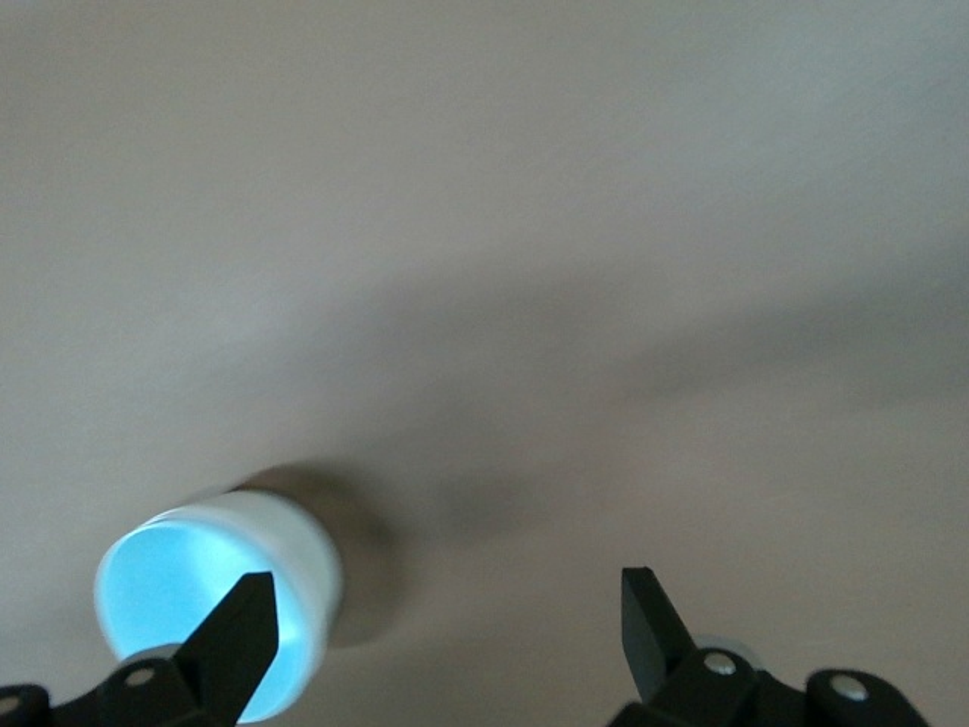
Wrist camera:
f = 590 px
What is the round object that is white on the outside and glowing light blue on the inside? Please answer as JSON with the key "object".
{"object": "cup"}
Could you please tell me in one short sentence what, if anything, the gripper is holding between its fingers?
The gripper isn't holding anything between its fingers.
In gripper-forward terms, how far away is the white bowl at (317, 564) from the tips (millimetres)? Roughly is fine. Digits only.
144
Is the white bowl at (317, 564) on the gripper's right or left side?
left
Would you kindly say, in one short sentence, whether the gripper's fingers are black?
Yes, the gripper's fingers are black.
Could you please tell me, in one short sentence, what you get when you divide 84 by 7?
84 divided by 7 is 12.
